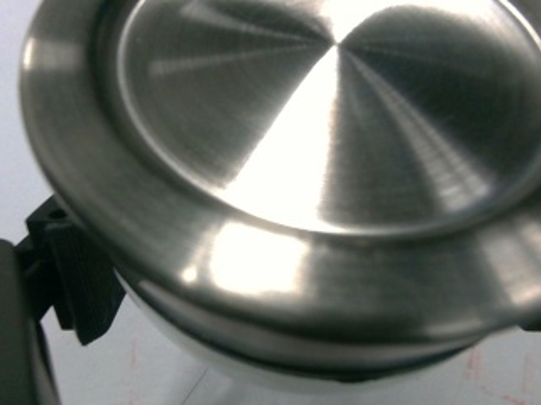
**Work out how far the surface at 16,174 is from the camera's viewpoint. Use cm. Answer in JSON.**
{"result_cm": 20}

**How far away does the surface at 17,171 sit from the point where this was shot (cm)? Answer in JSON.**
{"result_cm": 21}

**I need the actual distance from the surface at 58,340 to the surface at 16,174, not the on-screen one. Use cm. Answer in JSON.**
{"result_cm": 10}

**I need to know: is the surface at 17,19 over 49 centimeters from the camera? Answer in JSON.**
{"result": false}

